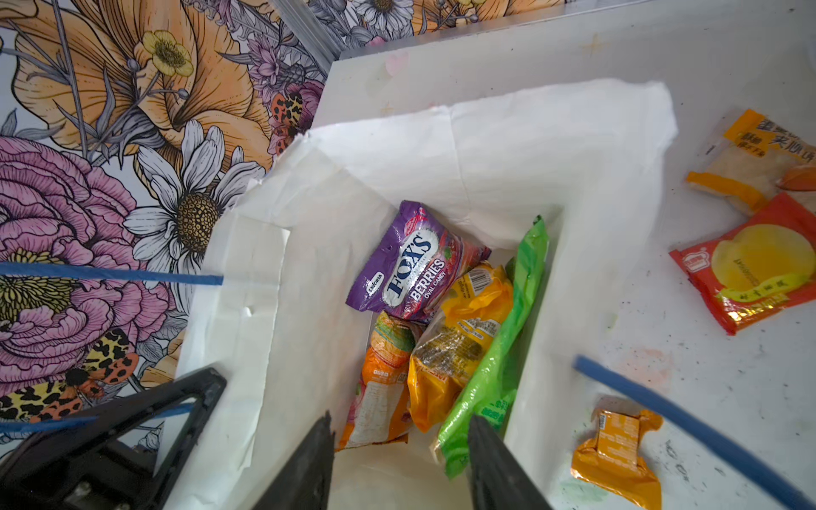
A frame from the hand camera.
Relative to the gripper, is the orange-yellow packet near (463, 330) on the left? no
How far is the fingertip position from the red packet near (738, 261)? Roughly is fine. 14 inches
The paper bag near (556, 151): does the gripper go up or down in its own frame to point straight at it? up
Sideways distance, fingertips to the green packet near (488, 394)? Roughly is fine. 3 inches to the right
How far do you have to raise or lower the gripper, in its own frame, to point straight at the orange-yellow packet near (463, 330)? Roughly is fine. 3 inches down
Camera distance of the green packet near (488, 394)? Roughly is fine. 8 inches
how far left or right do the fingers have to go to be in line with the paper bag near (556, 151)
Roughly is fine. 3 inches to the right
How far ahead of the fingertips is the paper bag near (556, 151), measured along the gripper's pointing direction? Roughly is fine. 4 inches
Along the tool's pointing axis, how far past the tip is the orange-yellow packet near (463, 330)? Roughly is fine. 6 inches
